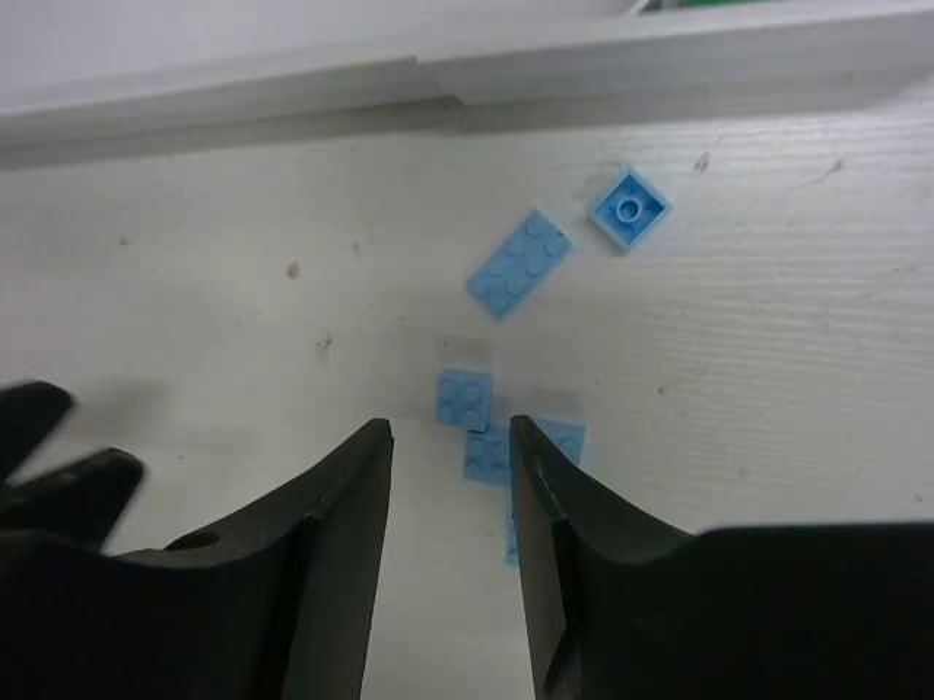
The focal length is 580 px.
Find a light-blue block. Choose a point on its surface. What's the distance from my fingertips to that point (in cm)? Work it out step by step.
Where the fingertips would meet: pixel (449, 428), depth ≈ 14.9 cm
Light-blue block: pixel (536, 247), depth ≈ 16.8 cm
Ahead = object depth - fingertip depth = 16.8 - 14.9 = 1.9 cm
Right of the fingertips ≈ 2.4 cm
Down from the fingertips ≈ -5.0 cm
Straight-line distance = √(ahead² + right² + down²) = √(1.9² + 2.4² + (-5.0)²) = 5.9 cm
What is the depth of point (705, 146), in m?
0.153
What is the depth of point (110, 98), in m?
0.154
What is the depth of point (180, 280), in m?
0.205
